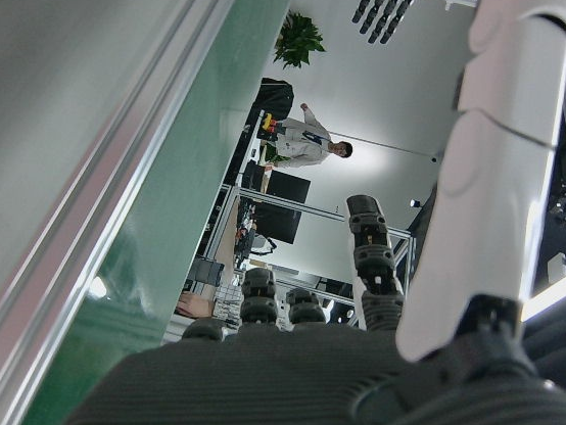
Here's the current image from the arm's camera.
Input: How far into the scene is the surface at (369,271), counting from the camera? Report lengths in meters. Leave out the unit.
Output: 0.196
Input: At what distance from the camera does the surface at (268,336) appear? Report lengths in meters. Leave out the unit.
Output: 0.096
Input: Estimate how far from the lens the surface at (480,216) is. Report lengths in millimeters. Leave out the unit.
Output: 74
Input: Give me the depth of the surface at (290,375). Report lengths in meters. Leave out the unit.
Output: 0.082
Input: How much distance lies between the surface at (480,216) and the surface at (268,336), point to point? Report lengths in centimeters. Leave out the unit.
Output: 4.7
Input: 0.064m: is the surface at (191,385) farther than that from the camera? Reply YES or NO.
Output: YES
